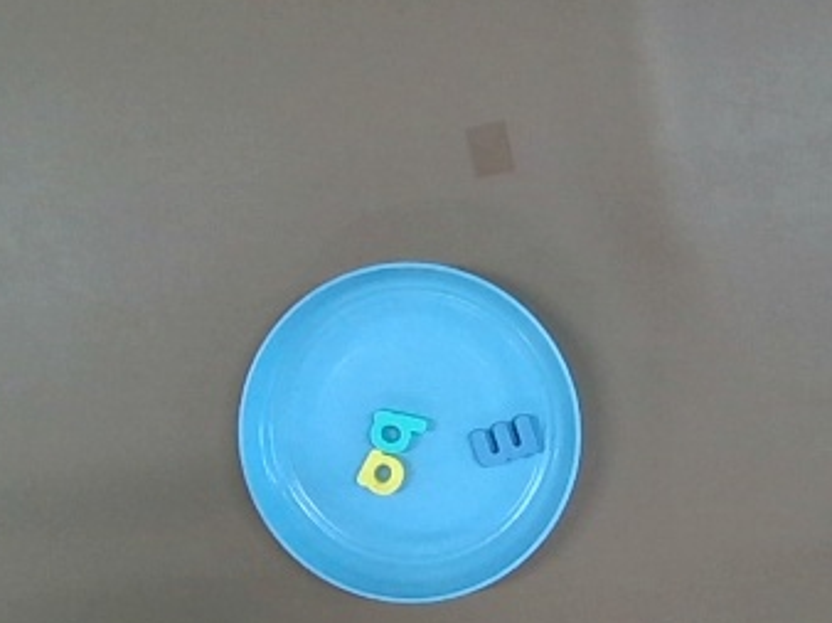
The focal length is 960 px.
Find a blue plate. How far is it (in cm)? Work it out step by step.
Pixel: (296, 491)
Opposite edges: (237, 433), (582, 433)
Size in pixels = 582 - 237 = 345 px
Actual size ≈ 19.9 cm
Depth = focal length * actual size / size in pixels = 960 * 19.9 / 345 = 55.4 cm
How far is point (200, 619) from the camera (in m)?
0.587
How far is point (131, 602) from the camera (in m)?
0.587
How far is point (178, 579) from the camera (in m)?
0.585
